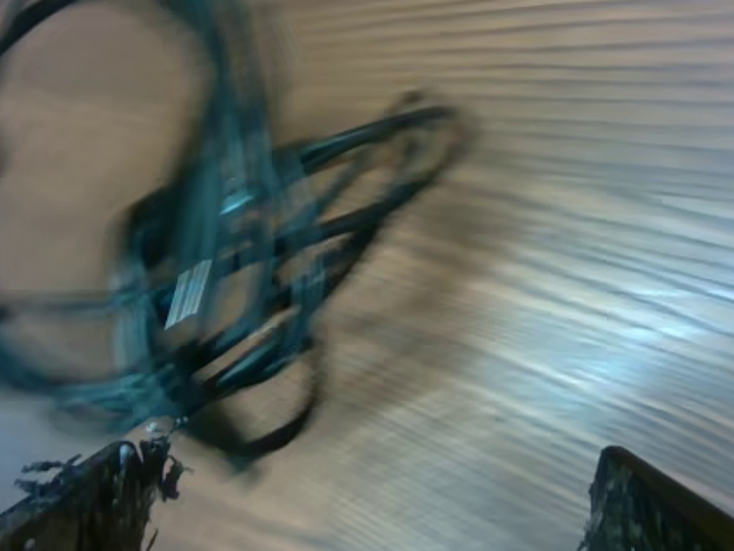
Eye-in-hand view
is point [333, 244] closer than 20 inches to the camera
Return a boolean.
true
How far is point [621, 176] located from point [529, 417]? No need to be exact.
around 4 inches
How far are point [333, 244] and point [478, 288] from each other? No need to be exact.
around 3 inches
